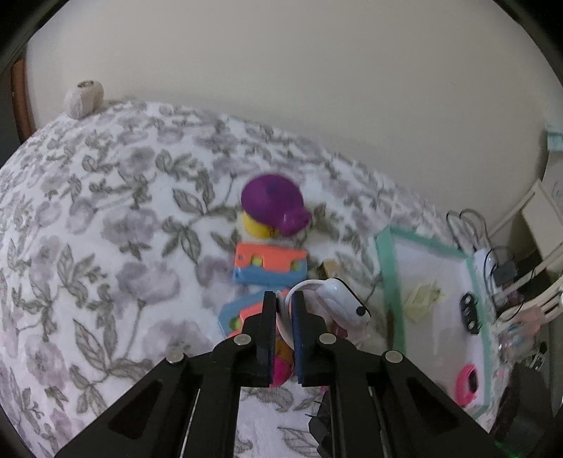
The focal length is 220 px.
What's the camera's distance to point (157,250), in millimetres? Leave out the unit.
196

Depth reading at the purple-capped yellow toy at (273,208), in millimetres? Leave out the unit.
192

Distance from camera: which is greater, point (251,284) or point (407,200)?
point (407,200)

am i right that point (264,199) is further from camera than point (258,229)
No.

Estimate the distance between the camera and point (386,117). [millimetres] Leave out the unit.
337

